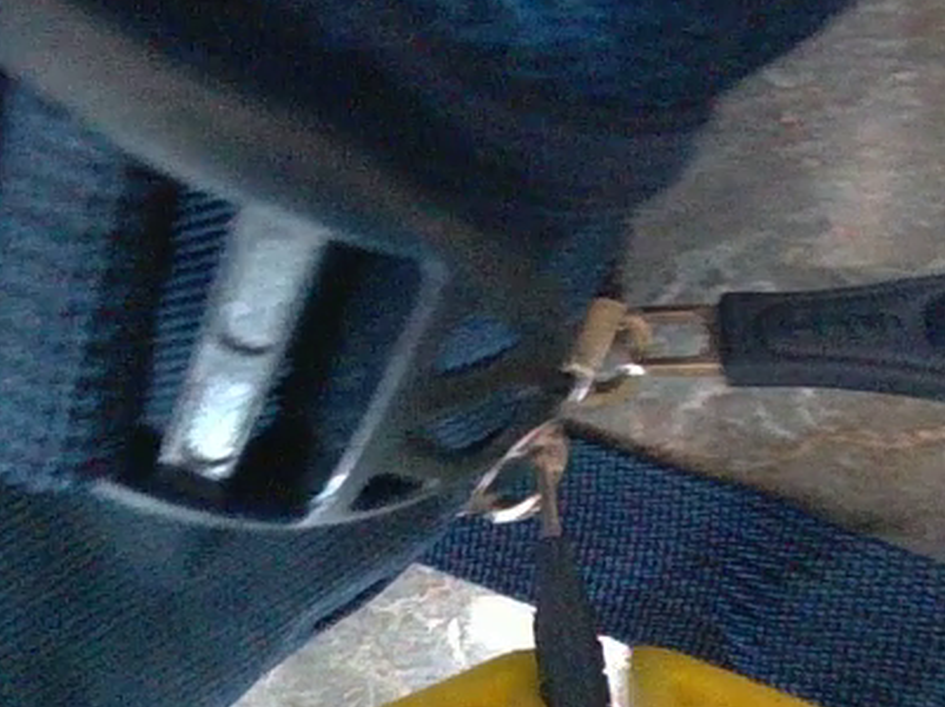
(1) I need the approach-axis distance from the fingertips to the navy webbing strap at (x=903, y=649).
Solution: around 0.7 centimetres
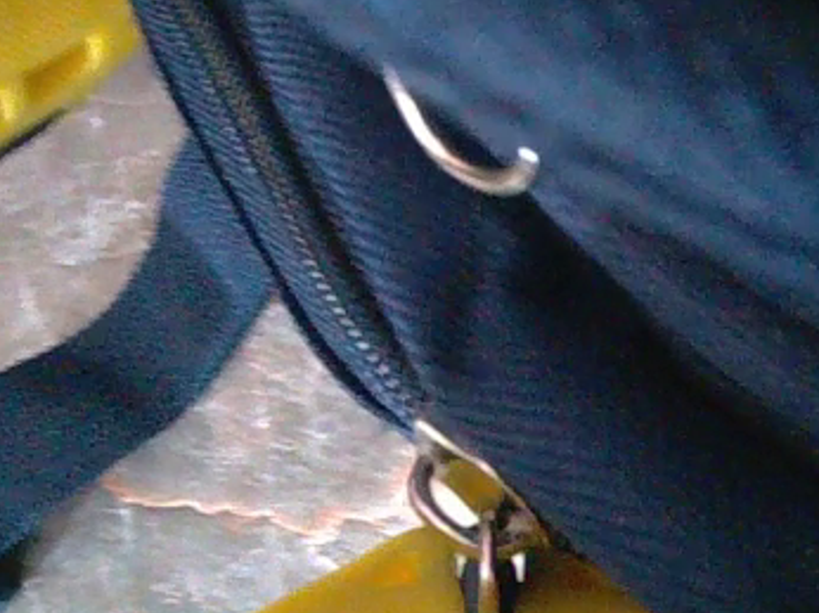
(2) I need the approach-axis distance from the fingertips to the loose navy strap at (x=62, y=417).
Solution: around 5.1 centimetres
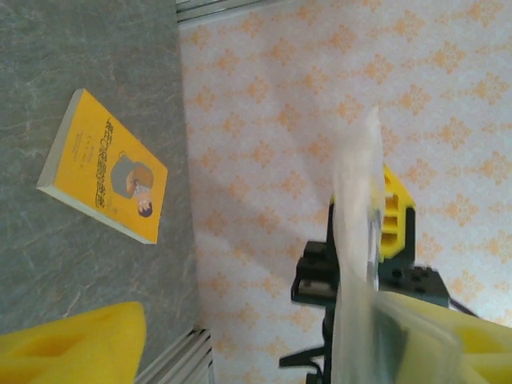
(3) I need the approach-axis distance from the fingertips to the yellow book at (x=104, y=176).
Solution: around 31.2 centimetres
